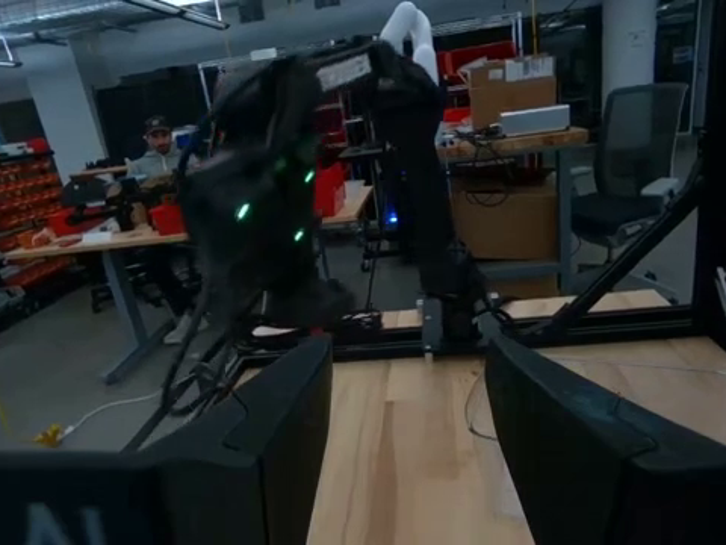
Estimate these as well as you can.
Question: Along the viewing direction, how far away is the spot at (333, 74) in m?
Answer: In camera coordinates, the spot at (333, 74) has a depth of 0.47 m.

Question: Along the viewing direction, how far away is the spot at (82, 49) in m?
Answer: In camera coordinates, the spot at (82, 49) has a depth of 4.92 m.

Question: Along the viewing direction, how far away is the spot at (475, 28) in m?
Answer: In camera coordinates, the spot at (475, 28) has a depth of 4.33 m.

Question: Along the viewing direction, how far away is the spot at (117, 31) in m?
Answer: In camera coordinates, the spot at (117, 31) has a depth of 4.87 m.

Question: Along the viewing direction, how far away is the spot at (560, 26) in m?
Answer: In camera coordinates, the spot at (560, 26) has a depth of 4.47 m.

